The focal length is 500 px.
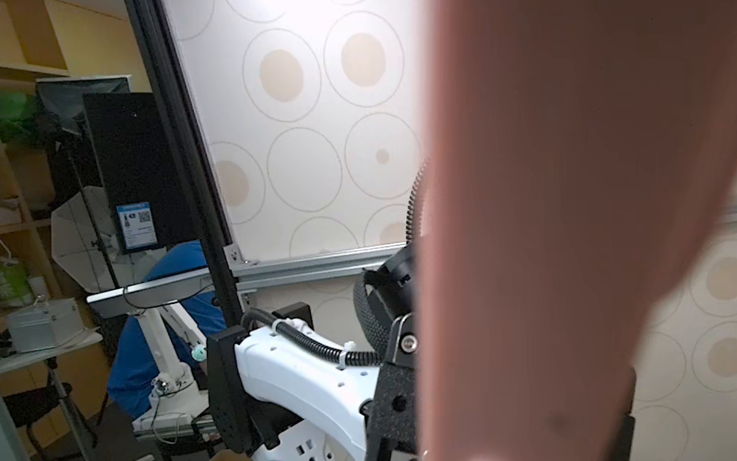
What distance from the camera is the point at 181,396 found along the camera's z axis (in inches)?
53.82

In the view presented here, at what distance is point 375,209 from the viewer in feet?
2.357

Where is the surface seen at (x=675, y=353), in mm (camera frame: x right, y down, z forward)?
(440, 162, 623)

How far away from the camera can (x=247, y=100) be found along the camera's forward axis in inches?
29.29

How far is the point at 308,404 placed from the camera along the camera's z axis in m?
0.393

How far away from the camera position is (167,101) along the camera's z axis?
74.5 centimetres

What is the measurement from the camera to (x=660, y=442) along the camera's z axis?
645 millimetres

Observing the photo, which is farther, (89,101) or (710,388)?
(89,101)

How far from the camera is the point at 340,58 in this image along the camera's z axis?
27.62 inches

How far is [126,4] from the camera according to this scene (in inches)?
29.10

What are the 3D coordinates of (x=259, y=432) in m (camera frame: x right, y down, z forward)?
(-0.093, 0.170, 0.460)

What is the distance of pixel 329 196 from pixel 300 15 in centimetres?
21.0

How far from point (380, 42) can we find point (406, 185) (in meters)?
0.167

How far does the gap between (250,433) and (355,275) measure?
1.023ft

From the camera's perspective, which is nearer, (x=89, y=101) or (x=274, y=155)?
(x=274, y=155)

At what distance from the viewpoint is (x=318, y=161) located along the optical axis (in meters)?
0.731

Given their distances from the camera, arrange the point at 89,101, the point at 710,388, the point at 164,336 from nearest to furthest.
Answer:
the point at 710,388 < the point at 89,101 < the point at 164,336

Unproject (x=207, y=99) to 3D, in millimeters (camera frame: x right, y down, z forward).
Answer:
(-197, -153, 759)

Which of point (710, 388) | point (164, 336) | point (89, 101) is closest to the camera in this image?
point (710, 388)

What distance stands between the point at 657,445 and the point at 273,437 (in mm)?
564

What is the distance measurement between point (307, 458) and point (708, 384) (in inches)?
22.34

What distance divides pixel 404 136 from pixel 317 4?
179 millimetres

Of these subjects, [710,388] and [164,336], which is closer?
[710,388]
